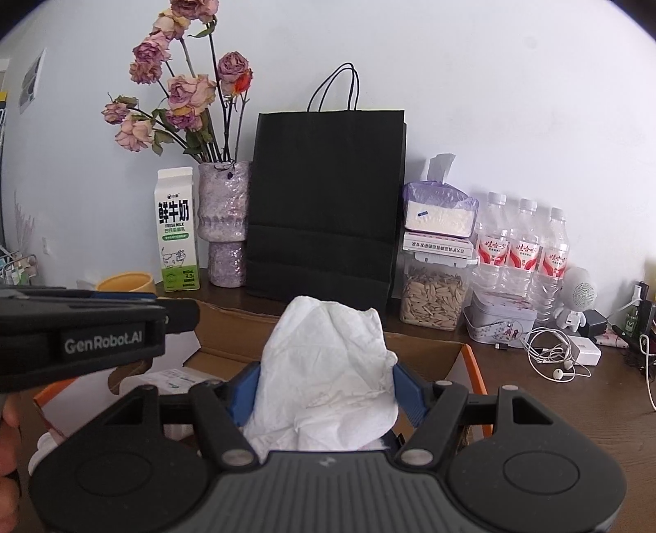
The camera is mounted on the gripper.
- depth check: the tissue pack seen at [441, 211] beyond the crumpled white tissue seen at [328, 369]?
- Yes
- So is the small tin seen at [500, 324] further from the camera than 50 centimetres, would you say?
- No
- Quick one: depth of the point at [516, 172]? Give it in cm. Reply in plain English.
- The point at [516, 172] sits 43.5 centimetres from the camera.
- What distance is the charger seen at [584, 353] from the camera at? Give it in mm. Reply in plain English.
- The charger seen at [584, 353] appears at a camera distance of 345 millimetres.
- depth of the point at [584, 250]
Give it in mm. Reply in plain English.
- The depth of the point at [584, 250] is 432 millimetres.
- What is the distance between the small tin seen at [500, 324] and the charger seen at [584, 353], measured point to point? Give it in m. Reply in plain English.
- The real-world distance between the small tin seen at [500, 324] and the charger seen at [584, 353] is approximately 0.162 metres.
